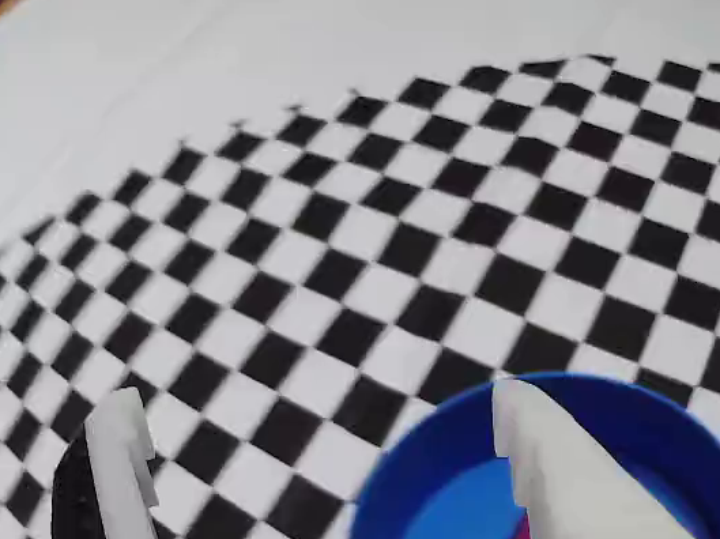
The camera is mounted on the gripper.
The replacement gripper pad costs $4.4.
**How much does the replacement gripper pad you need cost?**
The replacement gripper pad costs $4.4.

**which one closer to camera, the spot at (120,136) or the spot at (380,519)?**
spot at (380,519)

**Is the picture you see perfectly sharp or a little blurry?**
A little blurry

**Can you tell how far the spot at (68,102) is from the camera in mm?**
397

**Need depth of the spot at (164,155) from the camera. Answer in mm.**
339

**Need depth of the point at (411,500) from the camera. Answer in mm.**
200

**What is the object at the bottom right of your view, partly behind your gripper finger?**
It is a round blue container, like a bowl.

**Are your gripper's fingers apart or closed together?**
Your gripper's fingers are apart.

